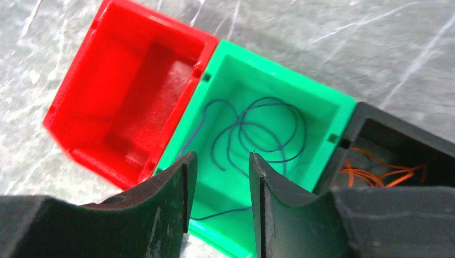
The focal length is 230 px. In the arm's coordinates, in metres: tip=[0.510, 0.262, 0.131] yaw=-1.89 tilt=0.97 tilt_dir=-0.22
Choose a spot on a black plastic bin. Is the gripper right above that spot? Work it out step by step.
Black plastic bin: at (376, 130)
Going straight down, the gripper lands at: (242, 154)
Error right in the picture ≈ 0.118 m
Error up in the picture ≈ 0.021 m
Picture right, in the arm's axes = (cos(yaw), sin(yaw)) = (cos(-1.89), sin(-1.89)) = (-0.314, -0.949)
Picture up, in the arm's axes = (-sin(yaw), cos(yaw)) = (0.949, -0.314)
Move = error right * picture right + error up * picture up = 0.118 * (-0.314, -0.949) + 0.021 * (0.949, -0.314) = (-0.017, -0.119) m
Target = tip + move = (0.510, 0.262) + (-0.017, -0.119) = (0.493, 0.143) m
Distance to move = sqrt((-0.017)^2 + (-0.119)^2) = 0.120 m
Lined up (within 0.02 m)? 0.120 >= 0.02, so no
